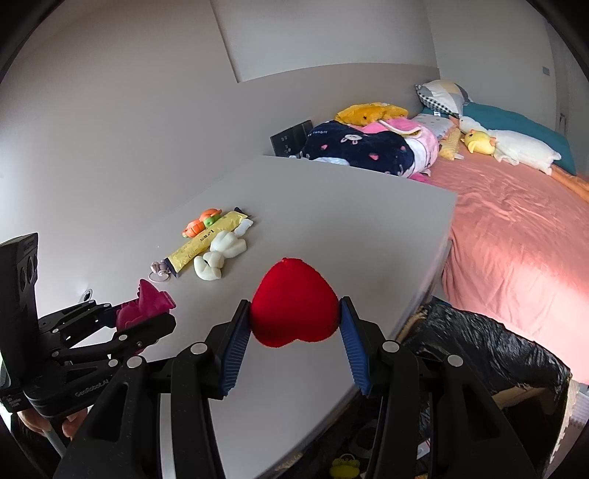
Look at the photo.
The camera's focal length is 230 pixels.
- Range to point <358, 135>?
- 51.0 centimetres
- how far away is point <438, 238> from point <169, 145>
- 52.1 centimetres
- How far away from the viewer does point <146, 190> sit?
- 40.1 centimetres
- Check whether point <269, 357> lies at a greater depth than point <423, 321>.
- nope
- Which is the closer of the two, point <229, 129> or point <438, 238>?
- point <438, 238>
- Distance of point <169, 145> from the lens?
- 39.8 centimetres
